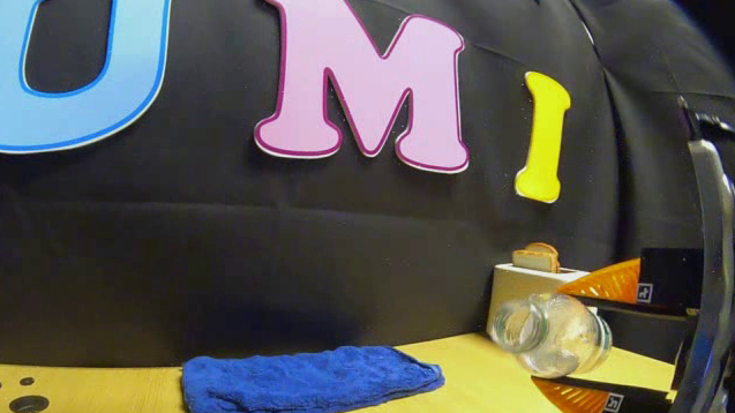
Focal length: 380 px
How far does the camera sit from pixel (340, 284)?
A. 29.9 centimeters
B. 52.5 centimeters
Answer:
B
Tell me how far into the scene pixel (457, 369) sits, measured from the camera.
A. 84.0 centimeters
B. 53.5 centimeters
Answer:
B
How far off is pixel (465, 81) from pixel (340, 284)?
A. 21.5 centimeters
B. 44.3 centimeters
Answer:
B
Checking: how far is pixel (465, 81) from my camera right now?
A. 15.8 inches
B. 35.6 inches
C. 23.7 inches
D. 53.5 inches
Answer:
C
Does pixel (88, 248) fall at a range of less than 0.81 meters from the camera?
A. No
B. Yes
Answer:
B
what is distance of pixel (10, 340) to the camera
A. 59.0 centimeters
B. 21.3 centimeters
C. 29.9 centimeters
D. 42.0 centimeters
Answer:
C
